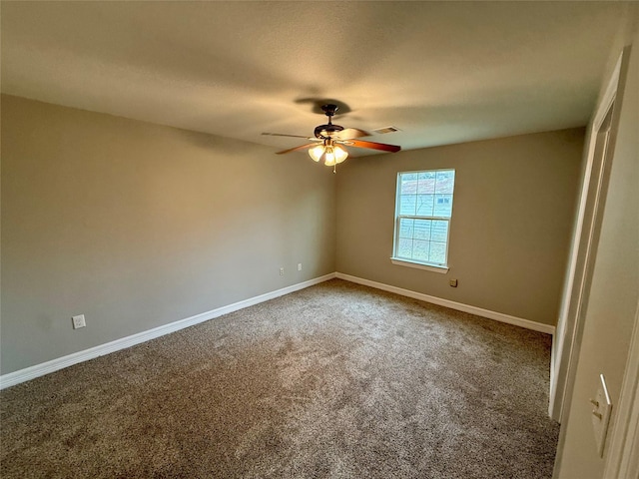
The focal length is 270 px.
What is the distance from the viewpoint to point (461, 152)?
3.47m

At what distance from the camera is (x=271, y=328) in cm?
314

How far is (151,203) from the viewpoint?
9.17ft

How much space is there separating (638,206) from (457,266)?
3.36 metres

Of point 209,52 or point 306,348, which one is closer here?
point 209,52

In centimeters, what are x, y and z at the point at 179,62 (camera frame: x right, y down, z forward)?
(-81, -103, 156)

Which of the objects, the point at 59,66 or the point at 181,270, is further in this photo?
the point at 181,270

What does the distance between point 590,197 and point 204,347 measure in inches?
133

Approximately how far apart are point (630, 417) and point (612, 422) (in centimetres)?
14

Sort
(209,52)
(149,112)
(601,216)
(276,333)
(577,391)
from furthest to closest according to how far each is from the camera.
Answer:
1. (276,333)
2. (149,112)
3. (209,52)
4. (601,216)
5. (577,391)

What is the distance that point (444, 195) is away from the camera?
372 centimetres

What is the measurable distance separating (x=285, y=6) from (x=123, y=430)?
2575 mm

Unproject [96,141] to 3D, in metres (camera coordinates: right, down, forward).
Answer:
(-2.01, -0.88, 2.41)

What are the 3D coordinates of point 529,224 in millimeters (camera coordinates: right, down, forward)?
(2381, -175, 3035)

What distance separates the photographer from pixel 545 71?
5.24 ft

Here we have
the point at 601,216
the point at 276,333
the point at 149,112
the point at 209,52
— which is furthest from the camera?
the point at 276,333

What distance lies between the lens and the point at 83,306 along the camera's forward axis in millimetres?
2484

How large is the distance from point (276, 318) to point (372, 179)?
8.66ft

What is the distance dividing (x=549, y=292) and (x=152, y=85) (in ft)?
13.9

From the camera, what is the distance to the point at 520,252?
123 inches

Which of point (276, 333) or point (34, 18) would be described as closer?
point (34, 18)

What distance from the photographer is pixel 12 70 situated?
1.65m

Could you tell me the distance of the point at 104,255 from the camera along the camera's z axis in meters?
2.56
